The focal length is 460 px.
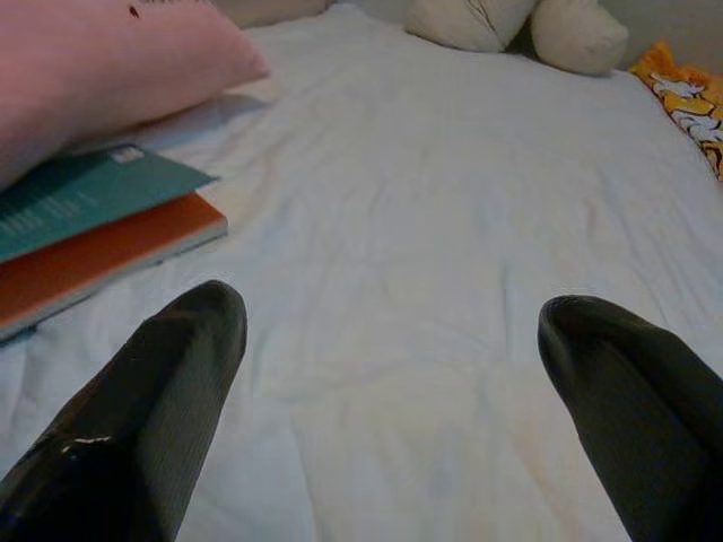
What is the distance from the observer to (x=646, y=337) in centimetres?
7.4

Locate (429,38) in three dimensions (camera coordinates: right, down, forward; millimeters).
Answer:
(150, -501, 997)

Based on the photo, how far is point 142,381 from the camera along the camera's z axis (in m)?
0.063

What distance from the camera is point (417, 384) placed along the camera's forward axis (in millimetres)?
260

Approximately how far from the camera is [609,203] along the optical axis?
482 millimetres

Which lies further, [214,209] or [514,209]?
[514,209]

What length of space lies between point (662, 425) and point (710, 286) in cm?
40.7

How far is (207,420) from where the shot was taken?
0.264 feet

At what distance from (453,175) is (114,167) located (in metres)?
0.313

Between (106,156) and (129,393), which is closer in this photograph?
(129,393)

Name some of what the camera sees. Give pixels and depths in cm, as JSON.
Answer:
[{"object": "pillow", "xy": [101, 68], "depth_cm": 32.5}, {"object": "book", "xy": [92, 225], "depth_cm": 26.8}]

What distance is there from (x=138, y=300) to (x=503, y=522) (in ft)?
0.764

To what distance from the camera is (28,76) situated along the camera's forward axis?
0.283 metres

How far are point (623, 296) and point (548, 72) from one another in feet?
2.335

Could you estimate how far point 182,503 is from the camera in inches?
2.83

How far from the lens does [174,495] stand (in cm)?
6.8

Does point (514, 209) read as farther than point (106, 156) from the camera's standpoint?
Yes

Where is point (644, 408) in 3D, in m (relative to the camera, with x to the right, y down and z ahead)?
(0.042, 0.021, 0.068)
